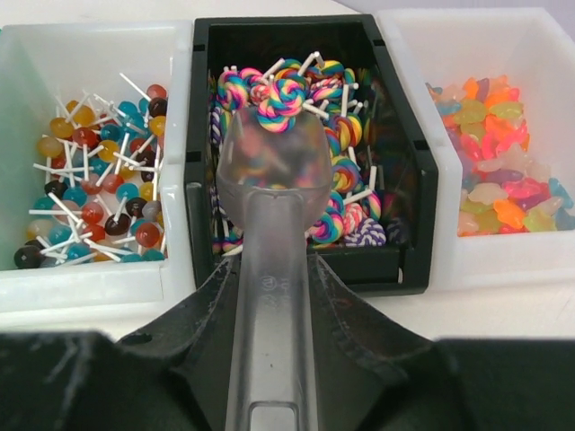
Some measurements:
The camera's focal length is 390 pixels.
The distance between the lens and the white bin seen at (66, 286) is 18.7 cm.
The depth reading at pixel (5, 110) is 22.5 cm.
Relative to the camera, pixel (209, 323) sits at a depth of 8.2 cm.
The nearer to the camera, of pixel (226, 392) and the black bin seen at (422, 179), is pixel (226, 392).
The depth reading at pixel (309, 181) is 16.4 cm.
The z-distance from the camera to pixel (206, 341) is 7.0 cm.
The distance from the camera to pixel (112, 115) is 27.4 cm.
